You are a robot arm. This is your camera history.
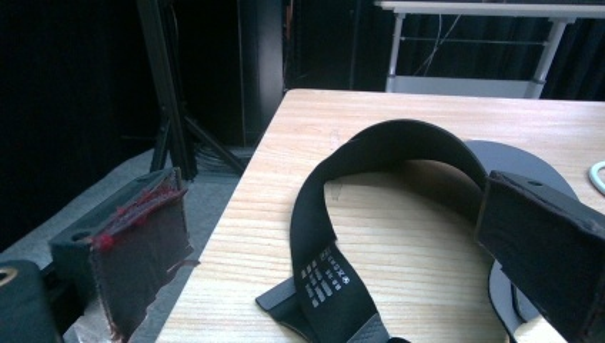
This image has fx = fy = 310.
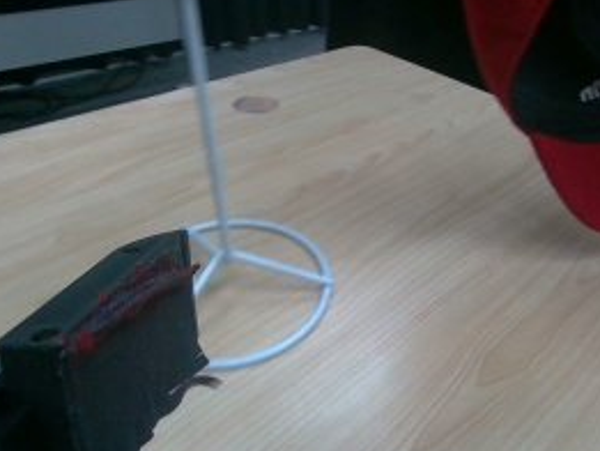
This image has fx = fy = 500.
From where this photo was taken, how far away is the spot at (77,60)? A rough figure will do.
217 cm
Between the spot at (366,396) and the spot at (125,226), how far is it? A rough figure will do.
23 cm
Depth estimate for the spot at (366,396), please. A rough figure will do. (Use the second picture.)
27 cm
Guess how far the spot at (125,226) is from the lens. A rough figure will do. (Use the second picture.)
40 cm
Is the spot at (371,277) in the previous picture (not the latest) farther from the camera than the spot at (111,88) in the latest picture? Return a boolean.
false
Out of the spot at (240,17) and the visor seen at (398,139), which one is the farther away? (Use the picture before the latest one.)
the spot at (240,17)
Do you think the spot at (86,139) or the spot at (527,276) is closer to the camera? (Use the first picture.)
the spot at (527,276)
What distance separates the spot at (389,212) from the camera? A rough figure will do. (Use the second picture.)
41 cm
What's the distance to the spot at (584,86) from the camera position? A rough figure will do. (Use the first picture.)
200 cm
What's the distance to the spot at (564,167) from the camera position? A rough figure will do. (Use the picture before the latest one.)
29 cm
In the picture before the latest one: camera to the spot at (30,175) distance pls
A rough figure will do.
101 cm
